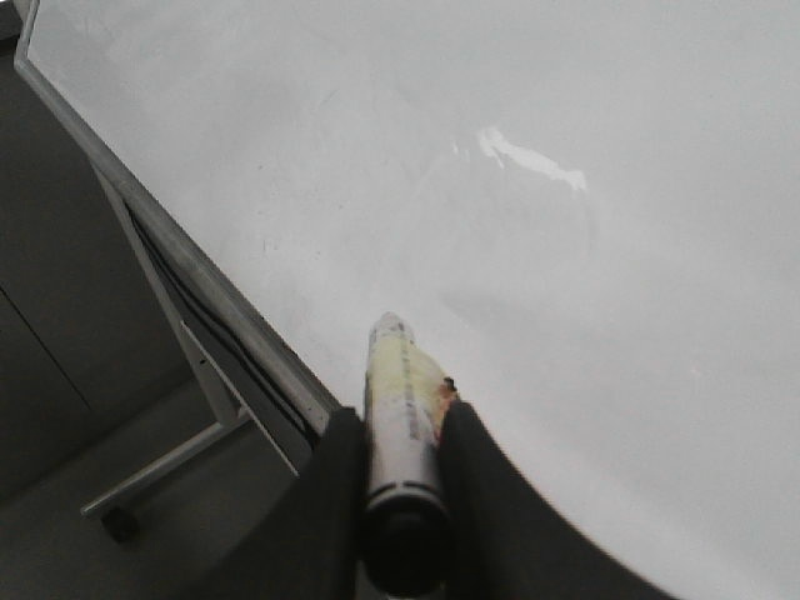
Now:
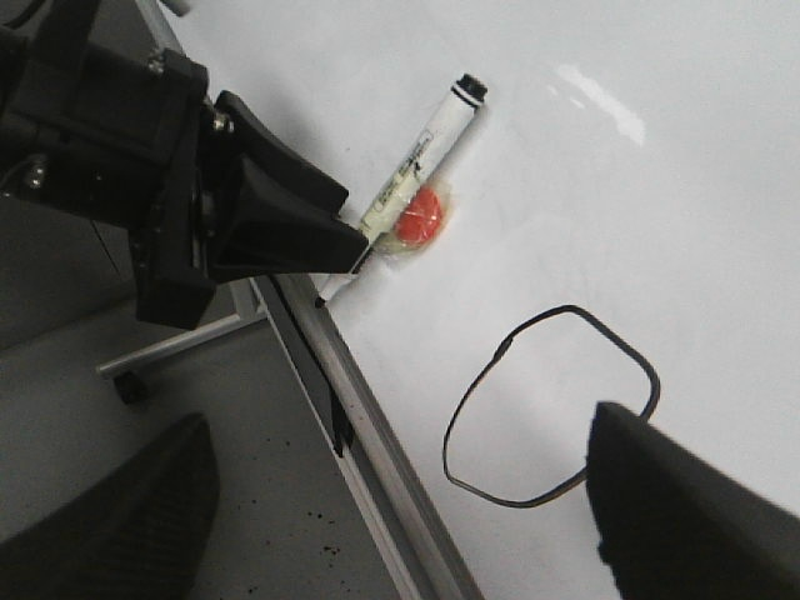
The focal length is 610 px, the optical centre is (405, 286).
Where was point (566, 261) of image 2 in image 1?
[474, 190]
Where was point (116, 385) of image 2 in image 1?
[105, 525]
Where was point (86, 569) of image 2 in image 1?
on the gripper
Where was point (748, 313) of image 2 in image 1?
[640, 172]
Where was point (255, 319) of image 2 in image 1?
[238, 424]
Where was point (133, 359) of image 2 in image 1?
[119, 493]
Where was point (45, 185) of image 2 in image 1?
moved
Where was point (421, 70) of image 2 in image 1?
[311, 72]
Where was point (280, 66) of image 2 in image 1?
[189, 117]
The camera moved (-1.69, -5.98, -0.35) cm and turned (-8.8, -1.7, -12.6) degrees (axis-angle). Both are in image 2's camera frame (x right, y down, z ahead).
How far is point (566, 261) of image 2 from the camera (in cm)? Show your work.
In image 1: (474, 190)
Lens distortion: small
With the camera's turn undone = (474, 190) rotated by (8.8, 1.7, 12.6) degrees = (526, 111)
Disparity in y = 111 - 261 = -150 px
Pixels from centre = 111 - 286 = -175 px
Depth = (focal length · move down - pixels from centre · move ahead) / disparity = (610 · (-5.98) - (-175) · (-0.35)) / (-150) = (-3647.8 - 61.25) / (-150) = -3709.05 / (-150) = 24.7 cm
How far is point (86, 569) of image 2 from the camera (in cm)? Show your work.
In image 1: it moves with the camera, so can't triangulate
Depth by eye ≈ 6.6 cm
